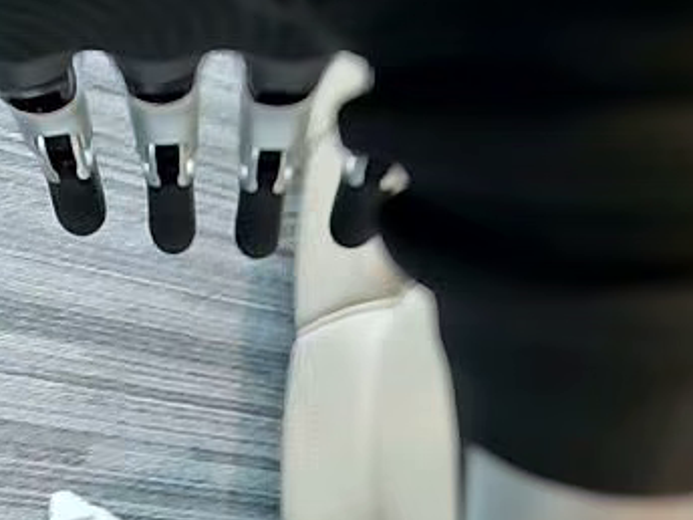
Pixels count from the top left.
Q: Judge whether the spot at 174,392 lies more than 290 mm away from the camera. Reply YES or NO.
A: YES
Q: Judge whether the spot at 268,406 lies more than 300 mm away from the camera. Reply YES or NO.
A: YES
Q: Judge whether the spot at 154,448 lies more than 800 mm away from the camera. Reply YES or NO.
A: NO
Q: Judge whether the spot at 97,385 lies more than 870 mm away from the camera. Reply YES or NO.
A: NO
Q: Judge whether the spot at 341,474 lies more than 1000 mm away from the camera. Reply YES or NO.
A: NO
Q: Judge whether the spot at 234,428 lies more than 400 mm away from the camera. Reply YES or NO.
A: YES
